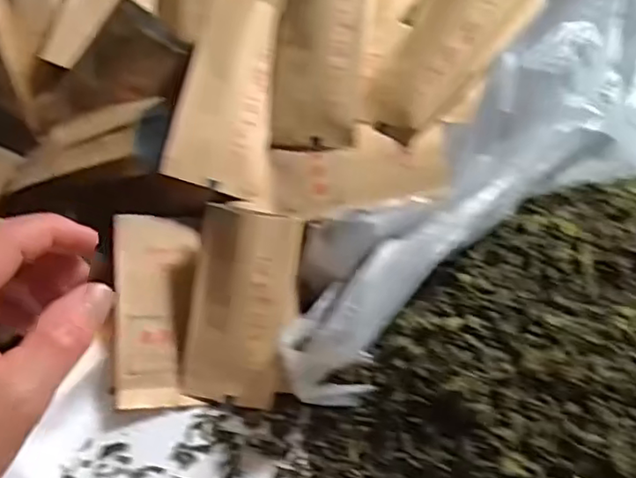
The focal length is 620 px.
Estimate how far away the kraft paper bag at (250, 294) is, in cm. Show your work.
Edge pixels: (259, 211), (224, 402)
Real size ≈ 10.9 cm
Size in pixels = √((259 - 224)² + (402 - 211)²) = 194 px
Distance from the camera = focal length · real size / size in pixels = 620 · 10.9 / 194 = 34.8 cm
